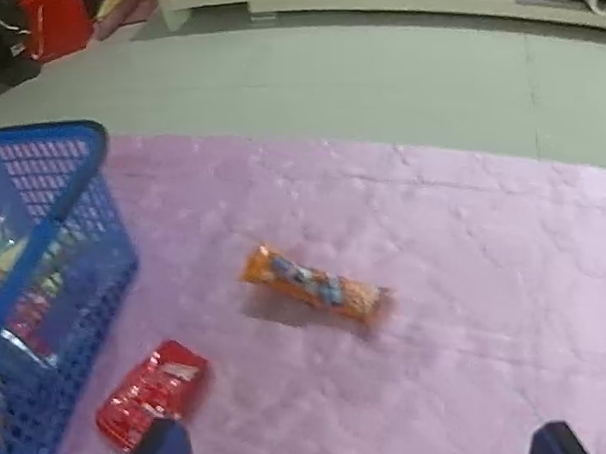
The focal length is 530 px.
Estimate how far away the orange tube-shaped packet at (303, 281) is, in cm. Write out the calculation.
Physical size ≈ 10.0 cm
Edge pixels: (247, 260), (382, 311)
Size in pixels = √((382 − 247)² + (311 − 260)²) = 144 px
Depth = focal length × physical size / size in pixels = 530 × 10.0 / 144 = 36.8 cm
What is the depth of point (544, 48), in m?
1.283
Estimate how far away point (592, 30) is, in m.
1.332
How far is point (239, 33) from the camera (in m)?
1.475
